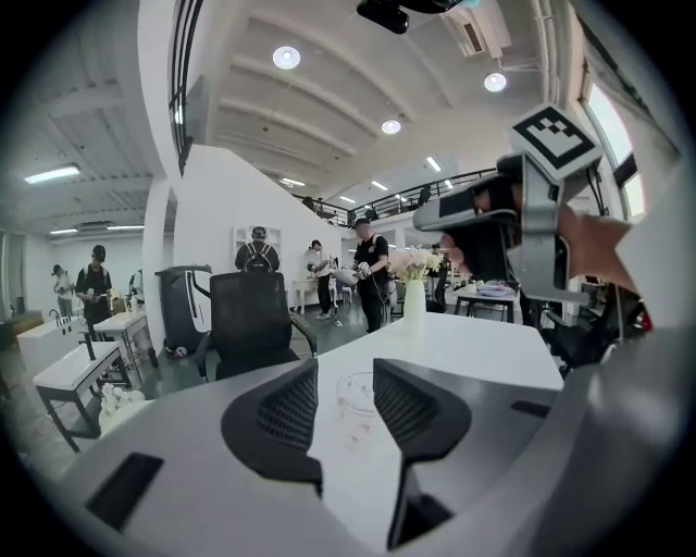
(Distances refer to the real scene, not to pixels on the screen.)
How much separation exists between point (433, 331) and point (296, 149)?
8653mm

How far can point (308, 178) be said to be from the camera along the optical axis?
8.661 m

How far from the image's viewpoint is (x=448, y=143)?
4.279 meters

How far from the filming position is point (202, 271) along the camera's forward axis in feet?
5.816

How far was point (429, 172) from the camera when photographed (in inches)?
263.78

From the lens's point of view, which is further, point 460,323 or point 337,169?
point 337,169

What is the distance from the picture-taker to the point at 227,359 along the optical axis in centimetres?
80.6

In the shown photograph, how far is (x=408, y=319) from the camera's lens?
57.2 cm

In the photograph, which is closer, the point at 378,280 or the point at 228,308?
the point at 228,308

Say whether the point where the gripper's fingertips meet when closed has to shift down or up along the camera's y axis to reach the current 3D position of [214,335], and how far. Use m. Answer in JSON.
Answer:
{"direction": "down", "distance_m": 0.275}

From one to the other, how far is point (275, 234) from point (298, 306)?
6.121 ft

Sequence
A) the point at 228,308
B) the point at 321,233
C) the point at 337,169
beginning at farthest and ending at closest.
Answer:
the point at 337,169 → the point at 321,233 → the point at 228,308

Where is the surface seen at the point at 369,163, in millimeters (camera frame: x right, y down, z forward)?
(982, -5365, 6752)

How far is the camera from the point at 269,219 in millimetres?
3468

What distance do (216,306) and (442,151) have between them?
7333 millimetres

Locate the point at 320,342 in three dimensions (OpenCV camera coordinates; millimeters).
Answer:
(-428, 979, 2416)

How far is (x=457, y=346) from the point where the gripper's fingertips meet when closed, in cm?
55.1

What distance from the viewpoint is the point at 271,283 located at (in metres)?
1.064

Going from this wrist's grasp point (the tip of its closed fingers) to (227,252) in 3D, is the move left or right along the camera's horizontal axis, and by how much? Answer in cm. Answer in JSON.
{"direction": "left", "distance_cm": 246.7}

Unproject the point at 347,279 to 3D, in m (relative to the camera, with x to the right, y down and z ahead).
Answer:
(-0.008, 0.006, 1.847)

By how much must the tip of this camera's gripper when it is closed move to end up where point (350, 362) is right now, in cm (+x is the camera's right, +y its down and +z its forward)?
(0.0, 19.4, 34.1)

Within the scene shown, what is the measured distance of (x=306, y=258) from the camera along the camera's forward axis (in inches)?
166.99

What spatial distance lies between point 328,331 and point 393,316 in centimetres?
164.7

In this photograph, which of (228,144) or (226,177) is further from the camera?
(228,144)

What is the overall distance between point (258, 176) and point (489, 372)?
4.638 metres

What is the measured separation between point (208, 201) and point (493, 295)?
15.725 feet

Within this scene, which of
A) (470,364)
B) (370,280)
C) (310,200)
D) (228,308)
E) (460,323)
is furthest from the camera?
(310,200)
